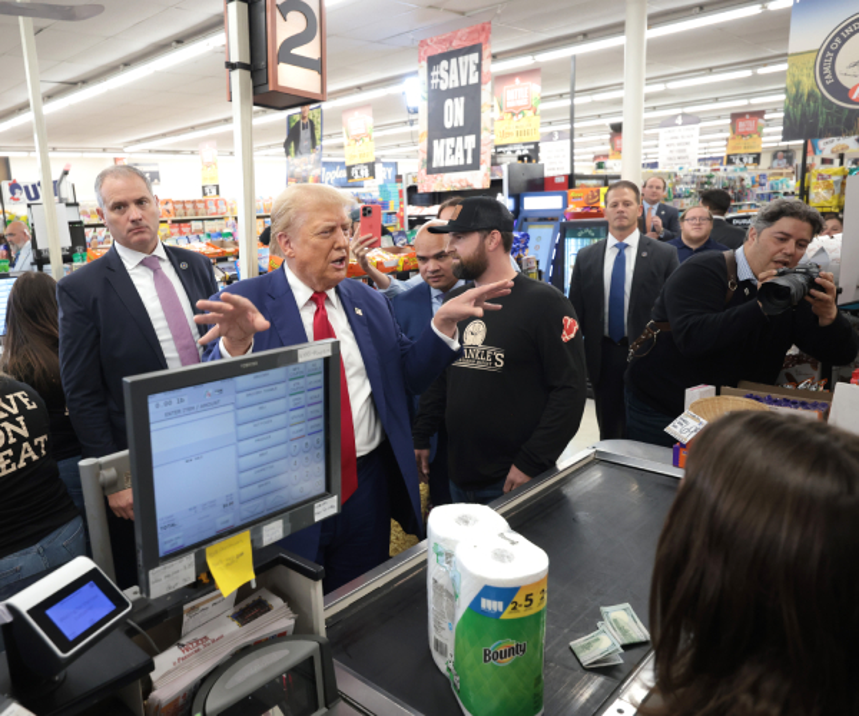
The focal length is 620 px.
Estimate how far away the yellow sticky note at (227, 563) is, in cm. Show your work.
Opposite edges: (215, 543), (235, 589)
True span ≈ 7.9 cm
Span in the image = √((235 - 215)² + (589 - 543)²) = 50 px
Distance from the camera = focal length · true span / span in the image = 620 · 7.9 / 50 = 98.0 cm
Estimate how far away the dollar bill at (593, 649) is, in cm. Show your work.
Opposite edges: (578, 660), (617, 642)
True span ≈ 8.0 cm
Span in the image = √((617 - 578)² + (660 - 642)²) = 43 px
Distance from the camera = focal length · true span / span in the image = 620 · 8.0 / 43 = 115.3 cm
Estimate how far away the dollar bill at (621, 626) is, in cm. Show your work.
Opposite edges: (600, 607), (649, 640)
True span ≈ 11.7 cm
Span in the image = √((649 - 600)² + (640 - 607)²) = 59 px
Distance from the camera = focal length · true span / span in the image = 620 · 11.7 / 59 = 122.9 cm
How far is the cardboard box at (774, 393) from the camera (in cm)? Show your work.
Opposite edges: (721, 387), (828, 412)
True span ≈ 37.3 cm
Span in the image = √((828 - 721)² + (412 - 387)²) = 110 px
Distance from the camera = focal length · true span / span in the image = 620 · 37.3 / 110 = 210.2 cm
